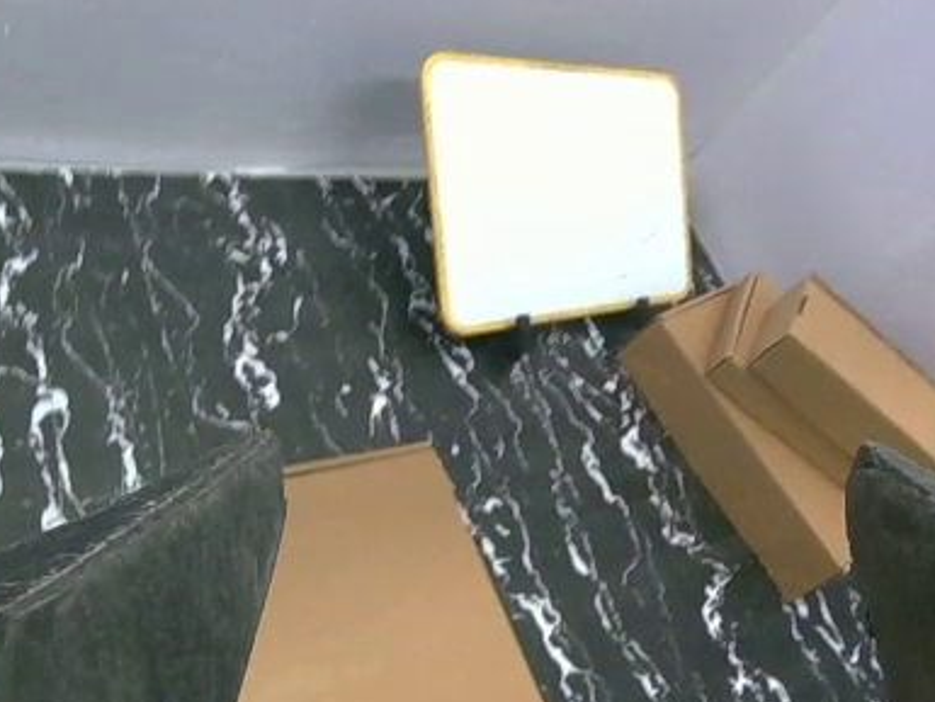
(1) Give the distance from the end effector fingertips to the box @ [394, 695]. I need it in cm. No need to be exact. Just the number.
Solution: 41
